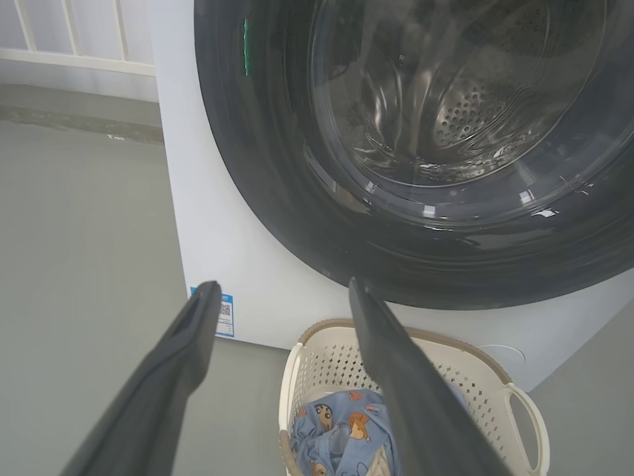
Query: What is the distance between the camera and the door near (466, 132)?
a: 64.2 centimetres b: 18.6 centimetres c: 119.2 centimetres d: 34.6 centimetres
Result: d
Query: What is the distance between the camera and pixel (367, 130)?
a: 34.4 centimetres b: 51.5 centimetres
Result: a
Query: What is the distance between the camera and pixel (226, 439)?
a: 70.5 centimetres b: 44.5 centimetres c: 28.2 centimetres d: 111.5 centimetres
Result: b
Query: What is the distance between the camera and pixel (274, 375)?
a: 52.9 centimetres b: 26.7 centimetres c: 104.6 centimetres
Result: a
